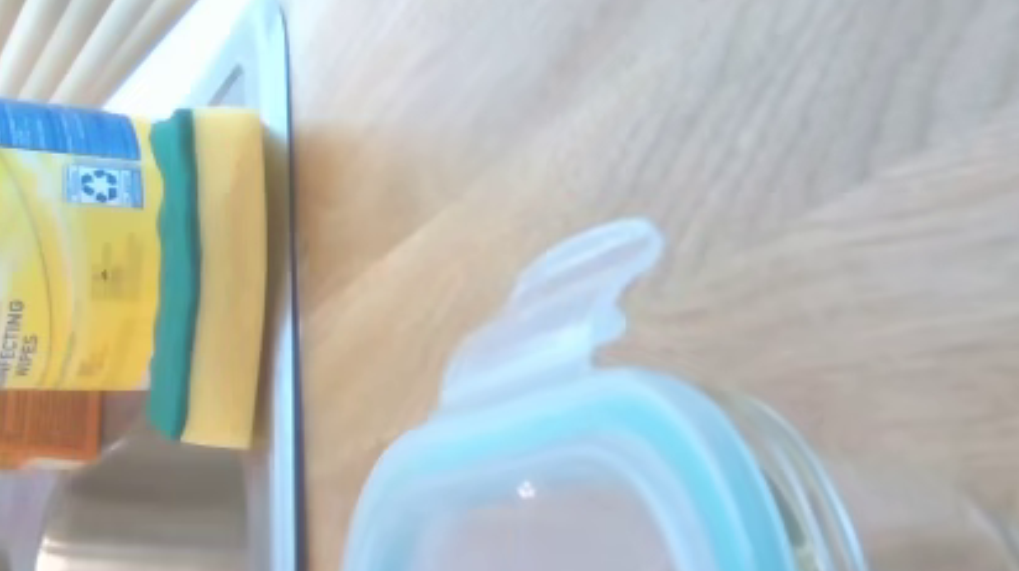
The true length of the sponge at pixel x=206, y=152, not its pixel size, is 10.3 cm.
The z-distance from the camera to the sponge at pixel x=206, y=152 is 45.8 cm.
